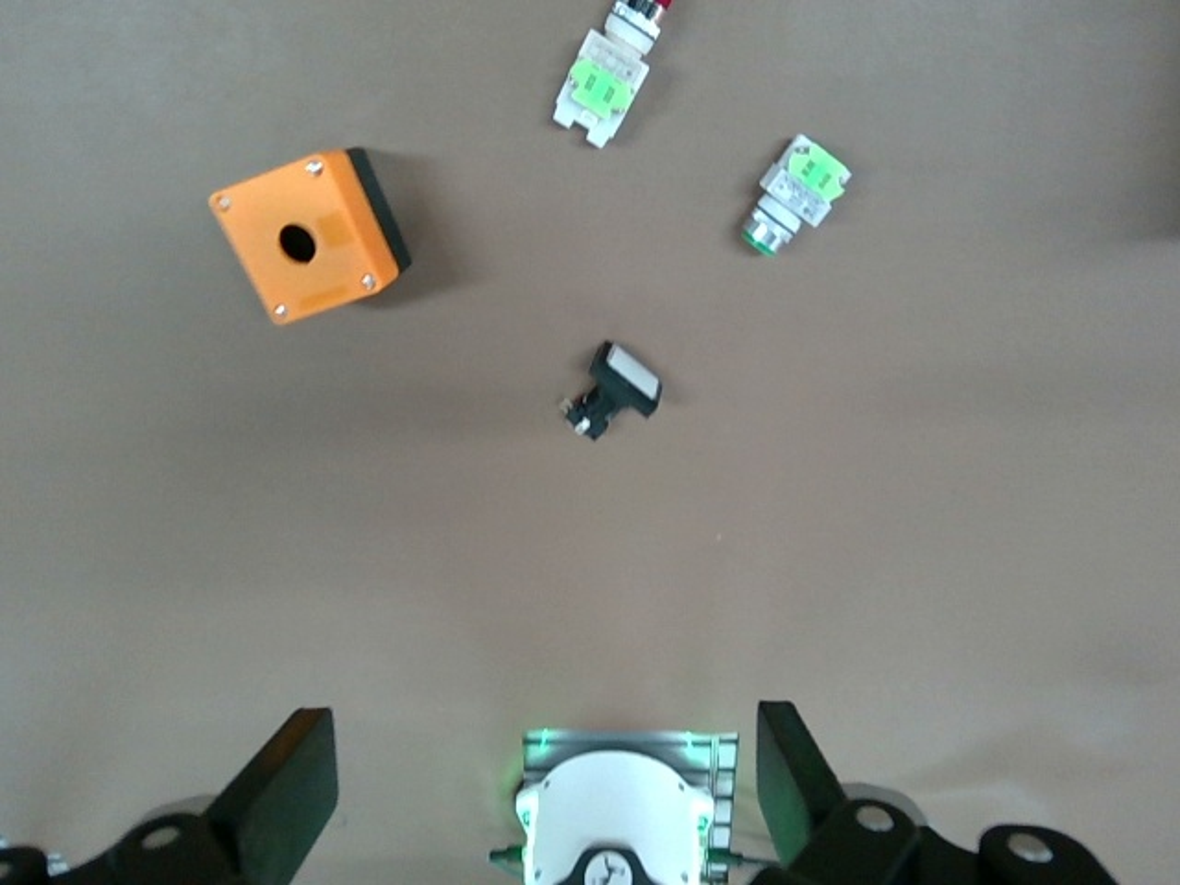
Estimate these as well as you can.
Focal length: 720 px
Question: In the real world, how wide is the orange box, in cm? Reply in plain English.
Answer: To fit around the orange box, the fingers should spread 9.0 centimetres.

